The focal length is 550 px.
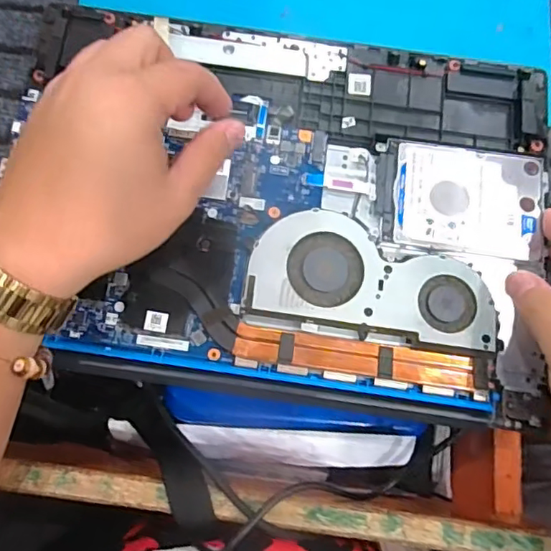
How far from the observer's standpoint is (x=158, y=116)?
0.26m

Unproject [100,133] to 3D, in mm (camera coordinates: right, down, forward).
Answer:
(-79, -65, 240)

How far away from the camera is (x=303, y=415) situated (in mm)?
415

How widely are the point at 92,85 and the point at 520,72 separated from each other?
0.30 metres

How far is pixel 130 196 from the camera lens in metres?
0.25

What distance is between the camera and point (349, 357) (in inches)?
13.22

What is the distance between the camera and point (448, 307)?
346 millimetres

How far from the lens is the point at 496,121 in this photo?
385 mm

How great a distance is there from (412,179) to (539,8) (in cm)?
18.9

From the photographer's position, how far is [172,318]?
13.05 inches

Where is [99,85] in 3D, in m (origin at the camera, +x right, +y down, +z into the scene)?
(-0.083, -0.090, 0.248)

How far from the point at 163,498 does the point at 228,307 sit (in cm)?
11.9

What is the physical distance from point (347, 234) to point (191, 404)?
0.17m

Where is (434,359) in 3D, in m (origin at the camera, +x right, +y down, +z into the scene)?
(0.092, 0.048, 0.339)

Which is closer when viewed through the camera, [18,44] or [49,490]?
[49,490]

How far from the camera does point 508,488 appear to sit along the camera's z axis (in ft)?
1.23

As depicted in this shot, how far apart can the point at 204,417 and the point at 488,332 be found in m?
0.20

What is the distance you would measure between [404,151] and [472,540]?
24.0cm

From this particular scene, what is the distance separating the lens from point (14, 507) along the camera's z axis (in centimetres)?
47.6

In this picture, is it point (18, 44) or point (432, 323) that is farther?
point (18, 44)

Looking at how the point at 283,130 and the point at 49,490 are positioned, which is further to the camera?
the point at 283,130
